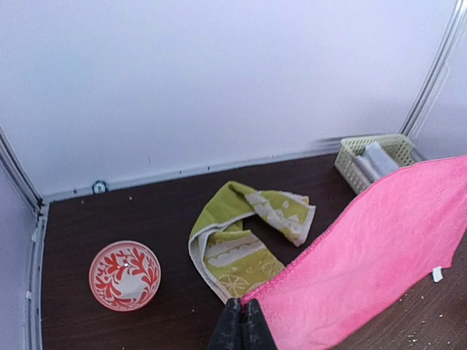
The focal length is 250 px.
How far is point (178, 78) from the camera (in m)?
0.417
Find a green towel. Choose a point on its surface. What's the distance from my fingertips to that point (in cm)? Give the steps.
Where the fingertips would meet: pixel (242, 309), depth ≈ 9.3 cm
Green towel: pixel (232, 260), depth ≈ 41.1 cm
Forward = object depth - fingertip depth = 41.1 - 9.3 = 31.8 cm
Right of the fingertips ≈ -1.4 cm
Down from the fingertips ≈ 8.3 cm
Distance = √(forward² + right² + down²) = √(31.8² + (-1.4)² + 8.3²) = 32.9 cm
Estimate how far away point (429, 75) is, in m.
0.617
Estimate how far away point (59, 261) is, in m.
0.361
